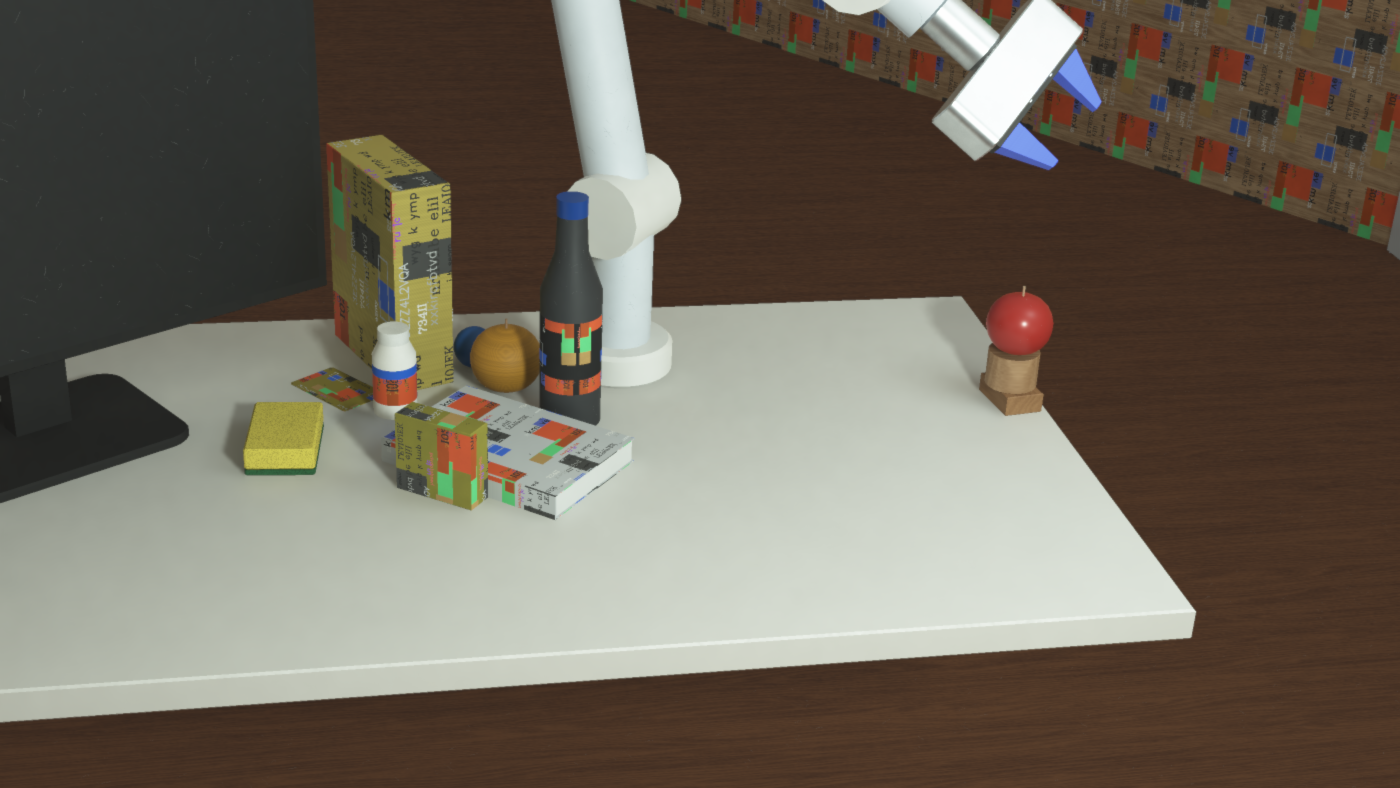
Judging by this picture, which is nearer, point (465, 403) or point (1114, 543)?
point (1114, 543)

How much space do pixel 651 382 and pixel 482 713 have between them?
0.835 m

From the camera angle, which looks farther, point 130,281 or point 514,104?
point 514,104

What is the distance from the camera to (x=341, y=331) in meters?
2.018

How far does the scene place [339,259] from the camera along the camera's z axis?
6.491 feet

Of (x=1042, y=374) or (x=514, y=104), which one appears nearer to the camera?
(x=1042, y=374)

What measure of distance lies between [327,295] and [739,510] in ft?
7.421

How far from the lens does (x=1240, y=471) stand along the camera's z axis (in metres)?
3.340

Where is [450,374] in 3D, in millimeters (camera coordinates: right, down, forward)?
(-252, -20, 1943)

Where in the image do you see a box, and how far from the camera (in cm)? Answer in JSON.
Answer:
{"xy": [441, 455], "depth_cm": 171.1}

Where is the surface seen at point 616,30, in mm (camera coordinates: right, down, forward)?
(-80, -347, 1839)

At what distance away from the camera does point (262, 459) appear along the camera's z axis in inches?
69.05

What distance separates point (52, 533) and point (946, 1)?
2.923 ft

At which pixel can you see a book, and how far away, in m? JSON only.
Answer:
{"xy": [536, 452], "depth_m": 1.772}

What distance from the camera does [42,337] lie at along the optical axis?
1757 mm

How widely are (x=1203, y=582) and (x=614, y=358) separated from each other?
1.419 m

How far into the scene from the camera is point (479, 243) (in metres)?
4.120

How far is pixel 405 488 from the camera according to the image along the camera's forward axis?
174.7cm

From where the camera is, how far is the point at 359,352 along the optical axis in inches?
78.17
